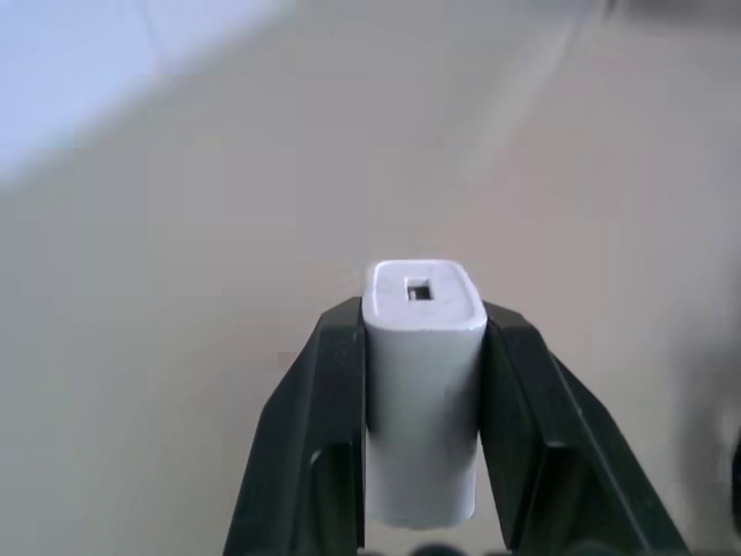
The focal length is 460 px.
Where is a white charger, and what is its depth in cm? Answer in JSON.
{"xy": [422, 383], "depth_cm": 7.8}
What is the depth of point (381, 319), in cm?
7.8
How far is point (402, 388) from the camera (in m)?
0.079
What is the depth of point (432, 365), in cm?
7.7
